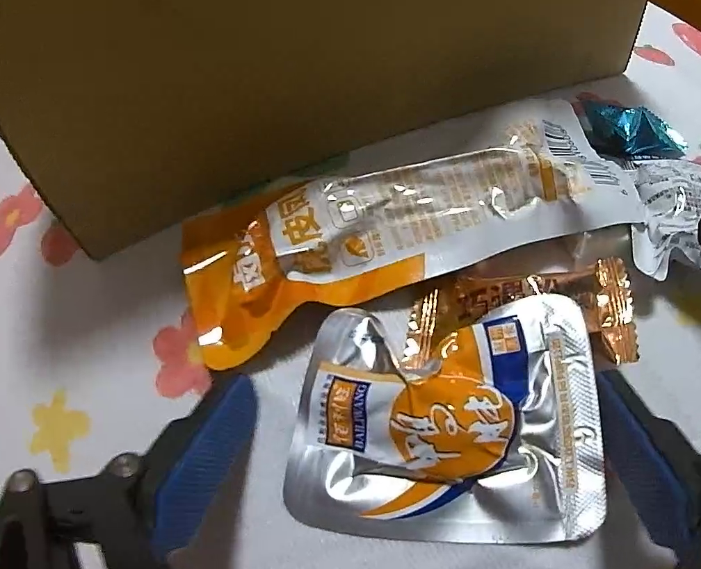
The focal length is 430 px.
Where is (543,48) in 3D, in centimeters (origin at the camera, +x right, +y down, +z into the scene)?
(8.6, -11.0, 16.2)

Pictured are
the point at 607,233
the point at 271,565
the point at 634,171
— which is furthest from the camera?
the point at 634,171

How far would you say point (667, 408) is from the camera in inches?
3.91

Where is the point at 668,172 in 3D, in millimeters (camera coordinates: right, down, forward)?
(125, -44, 131)

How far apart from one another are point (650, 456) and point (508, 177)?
0.299ft

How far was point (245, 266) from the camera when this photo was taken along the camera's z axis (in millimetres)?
128

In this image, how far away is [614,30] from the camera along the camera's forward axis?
0.164 m

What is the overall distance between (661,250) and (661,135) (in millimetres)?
80

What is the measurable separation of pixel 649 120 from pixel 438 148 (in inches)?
3.98

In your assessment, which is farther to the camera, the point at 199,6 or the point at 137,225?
the point at 137,225

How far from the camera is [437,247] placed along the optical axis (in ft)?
0.410

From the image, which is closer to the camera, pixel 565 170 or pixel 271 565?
pixel 271 565

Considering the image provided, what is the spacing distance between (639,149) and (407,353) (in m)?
0.137

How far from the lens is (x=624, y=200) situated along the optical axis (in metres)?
0.120

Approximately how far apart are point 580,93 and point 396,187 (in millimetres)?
140

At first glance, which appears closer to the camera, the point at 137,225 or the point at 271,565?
the point at 271,565

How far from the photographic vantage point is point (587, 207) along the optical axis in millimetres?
118

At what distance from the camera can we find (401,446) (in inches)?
3.86

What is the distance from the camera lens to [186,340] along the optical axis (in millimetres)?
134

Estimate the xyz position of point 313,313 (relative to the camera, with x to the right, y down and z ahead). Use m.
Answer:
(-0.012, 0.009, 0.134)

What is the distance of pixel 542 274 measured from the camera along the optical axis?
0.371 feet

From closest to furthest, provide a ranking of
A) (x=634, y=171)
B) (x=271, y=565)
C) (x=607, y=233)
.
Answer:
(x=271, y=565) → (x=607, y=233) → (x=634, y=171)

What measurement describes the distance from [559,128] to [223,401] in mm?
154
